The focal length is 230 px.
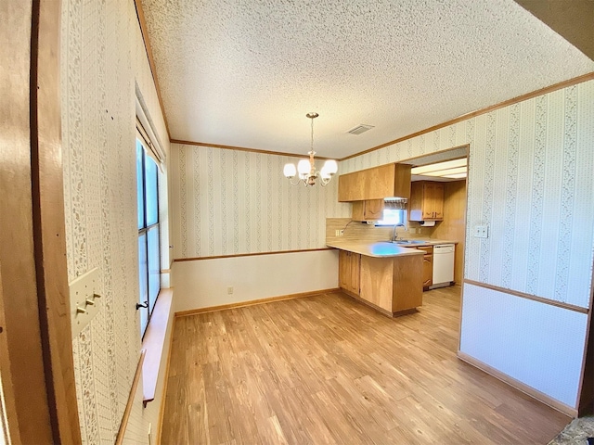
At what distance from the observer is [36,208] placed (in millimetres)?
314

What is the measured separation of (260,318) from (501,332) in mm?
2536

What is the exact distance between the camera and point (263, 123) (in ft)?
8.14

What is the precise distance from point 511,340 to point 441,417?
0.95m

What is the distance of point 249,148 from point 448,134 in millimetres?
2502

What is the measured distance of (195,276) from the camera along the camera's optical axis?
10.6 feet

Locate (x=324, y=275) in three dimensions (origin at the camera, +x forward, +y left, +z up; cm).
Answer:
(409, -48, -93)

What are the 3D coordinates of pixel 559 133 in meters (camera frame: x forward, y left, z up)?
(1.71, -1.92, 0.66)

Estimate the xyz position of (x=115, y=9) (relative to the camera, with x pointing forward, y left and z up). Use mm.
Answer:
(770, 598, 702)

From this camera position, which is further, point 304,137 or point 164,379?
point 304,137

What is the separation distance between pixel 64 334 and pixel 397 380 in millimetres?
2315

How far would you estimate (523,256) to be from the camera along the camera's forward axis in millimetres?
1896

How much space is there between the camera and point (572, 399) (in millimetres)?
1645

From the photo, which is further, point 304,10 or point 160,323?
point 160,323

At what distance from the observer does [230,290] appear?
344cm

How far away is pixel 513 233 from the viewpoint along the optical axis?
195cm

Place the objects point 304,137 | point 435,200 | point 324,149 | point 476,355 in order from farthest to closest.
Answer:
point 435,200
point 324,149
point 304,137
point 476,355

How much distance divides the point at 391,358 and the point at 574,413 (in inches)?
47.2

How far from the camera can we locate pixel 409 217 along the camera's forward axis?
4949mm

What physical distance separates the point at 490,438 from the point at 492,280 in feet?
3.83

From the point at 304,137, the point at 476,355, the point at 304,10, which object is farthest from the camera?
the point at 304,137

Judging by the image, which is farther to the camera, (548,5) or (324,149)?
(324,149)

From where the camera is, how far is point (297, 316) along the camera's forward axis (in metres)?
3.17
